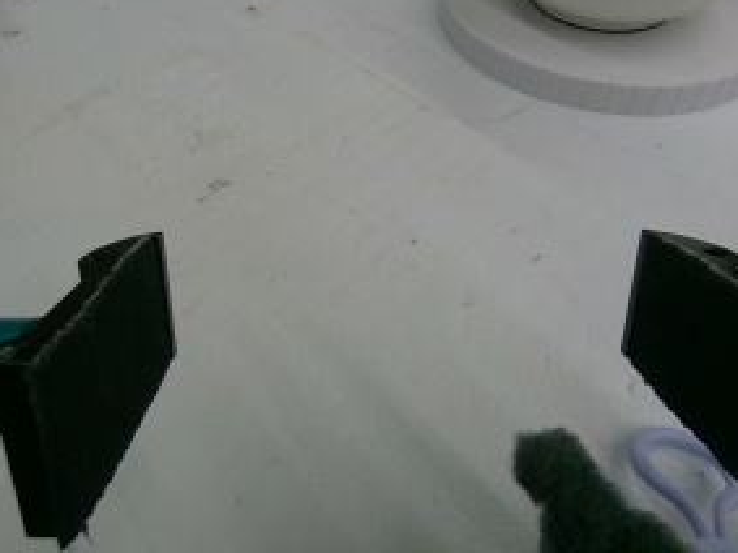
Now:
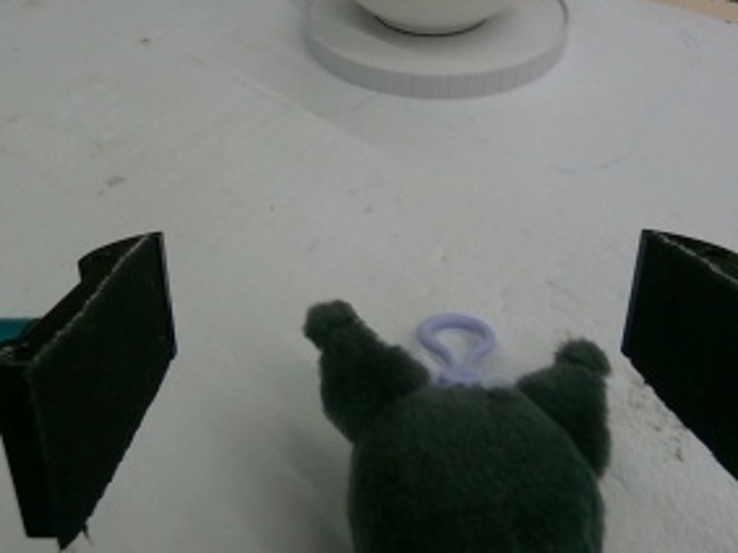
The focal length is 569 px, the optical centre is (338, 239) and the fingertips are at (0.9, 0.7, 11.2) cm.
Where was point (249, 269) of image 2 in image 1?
[388, 325]
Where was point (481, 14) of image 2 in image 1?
[669, 11]
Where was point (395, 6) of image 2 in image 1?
out of view
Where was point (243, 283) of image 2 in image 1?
[382, 343]
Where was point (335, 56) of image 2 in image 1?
[482, 46]
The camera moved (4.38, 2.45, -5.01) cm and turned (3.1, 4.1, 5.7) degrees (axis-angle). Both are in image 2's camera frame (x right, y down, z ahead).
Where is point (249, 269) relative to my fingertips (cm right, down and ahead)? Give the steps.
In image 1: (388, 325)
Lens distortion: small
With the camera's turn undone = (388, 325) rotated by (-3.1, -4.1, -5.7) degrees = (357, 353)
Parallax in x = 357 − 249 = 108 px
Pixels from centre = 357 − 338 = 19 px
Depth = (focal length × move right − pixels from centre × move ahead) ÷ parallax = (569 × 4.38 − 19 × (-5.01)) ÷ 108 = (2492.22 − (-95.19)) ÷ 108 = 2587.41 ÷ 108 = 24.0 cm
Right of the camera = (x − centre x) × depth ÷ focal length = (249 − 338) × 24.0 ÷ 569 = -3.8 cm
Down from the camera = (y − centre y) × depth ÷ focal length = (269 − 239) × 24.0 ÷ 569 = 1.3 cm
Offset = (right, down, depth) − fingertips = (-3.8, 1.3, 24.0) − (0.9, 0.7, 11.2) = (-4.7, 0.6, 12.8) cm
Would the fingertips close on that exact spot? no
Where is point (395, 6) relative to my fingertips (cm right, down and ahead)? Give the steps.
In image 1: out of view, so can't triangulate
Depth by eye ≈ 31.3 cm
Right of the camera = (x − centre x) × depth ÷ focal length = (395 − 338) × 31.3 ÷ 569 = 3.1 cm
Down from the camera = (y − centre y) × depth ÷ focal length = (6 − 239) × 31.3 ÷ 569 = -12.8 cm
Offset = (right, down, depth) − fingertips = (3.1, -12.8, 31.3) − (0.9, 0.7, 11.2) = (2.2, -13.5, 20.1) cm
Would the fingertips close on that exact spot? no
